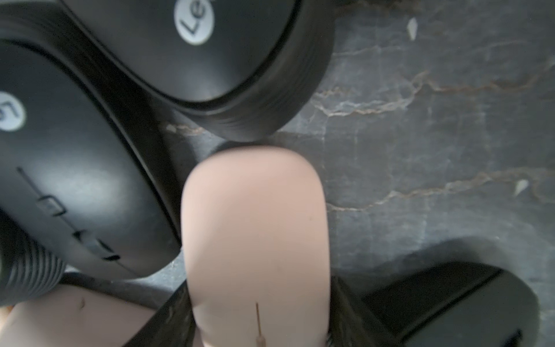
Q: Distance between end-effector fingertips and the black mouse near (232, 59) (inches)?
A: 3.6
